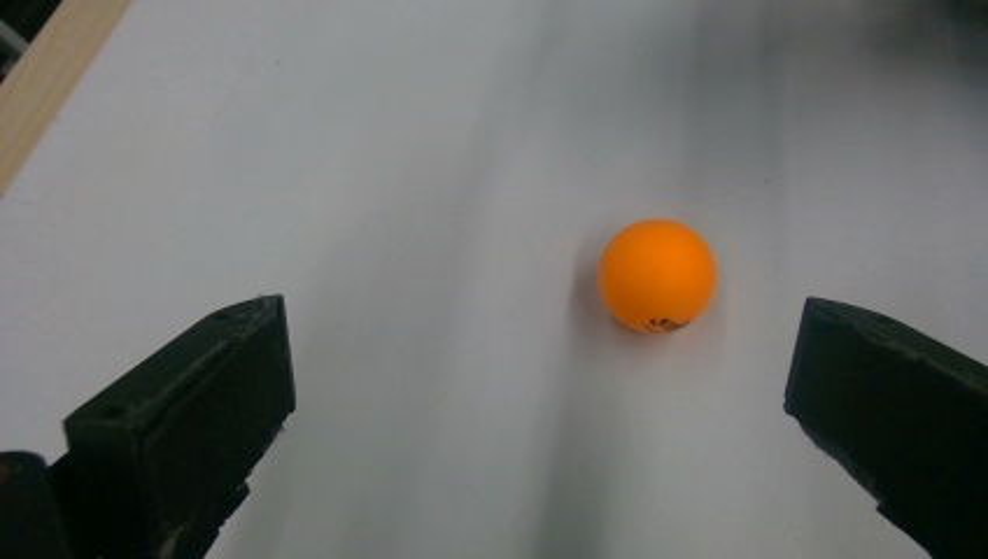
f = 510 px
The real width of the ball is roughly 0.039m.
